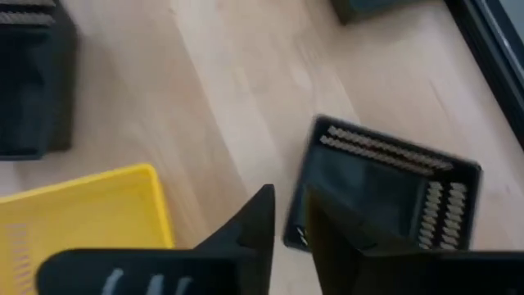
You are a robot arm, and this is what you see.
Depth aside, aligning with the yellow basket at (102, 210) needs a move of 16.3 cm to the left and 8.6 cm down.
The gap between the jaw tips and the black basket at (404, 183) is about 21.3 cm.
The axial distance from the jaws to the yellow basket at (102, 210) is 11.6 cm.
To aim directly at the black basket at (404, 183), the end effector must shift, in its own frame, down.
